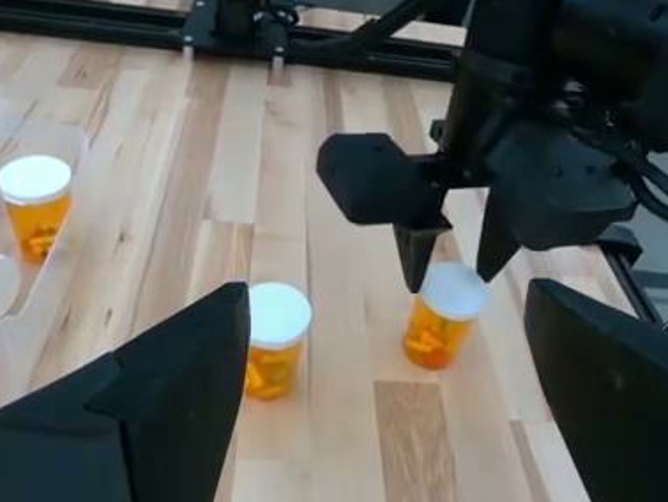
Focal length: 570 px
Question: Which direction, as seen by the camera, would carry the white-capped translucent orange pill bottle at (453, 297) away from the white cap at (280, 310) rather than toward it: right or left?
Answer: Right.

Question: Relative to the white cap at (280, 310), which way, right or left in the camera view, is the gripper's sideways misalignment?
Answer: Right.

